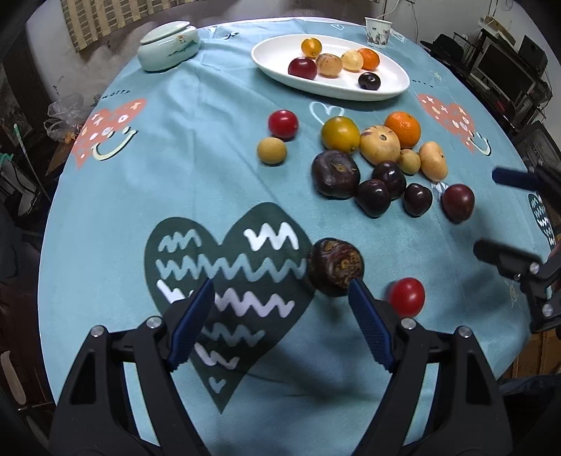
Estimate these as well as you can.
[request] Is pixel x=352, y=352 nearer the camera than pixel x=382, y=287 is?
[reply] yes
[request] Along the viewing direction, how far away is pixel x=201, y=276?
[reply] approximately 5.9 in
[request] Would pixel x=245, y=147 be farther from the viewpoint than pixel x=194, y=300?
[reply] yes
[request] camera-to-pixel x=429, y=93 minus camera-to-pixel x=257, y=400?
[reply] approximately 6.5 in
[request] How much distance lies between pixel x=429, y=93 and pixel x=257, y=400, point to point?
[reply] approximately 19.7 in
